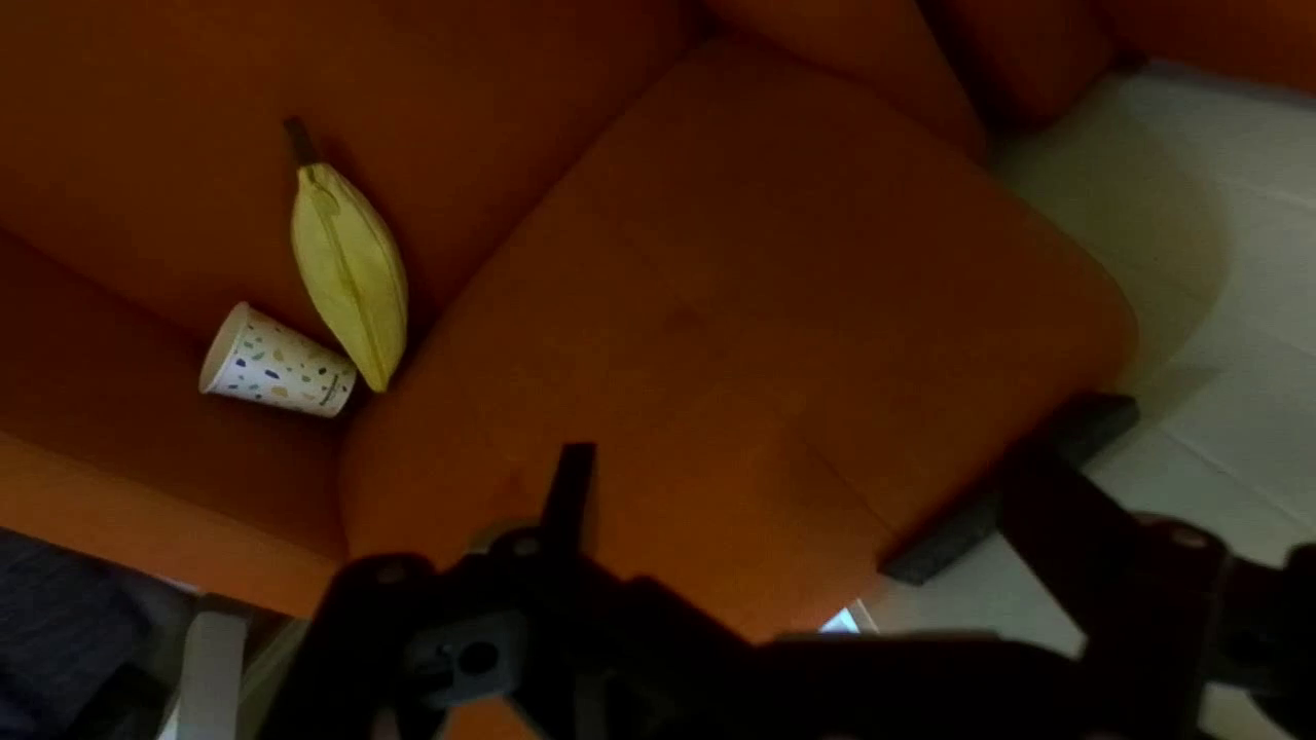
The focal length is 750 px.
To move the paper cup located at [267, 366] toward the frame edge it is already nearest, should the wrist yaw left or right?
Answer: Right.
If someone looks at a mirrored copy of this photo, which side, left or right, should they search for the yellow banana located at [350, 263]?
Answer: Right.
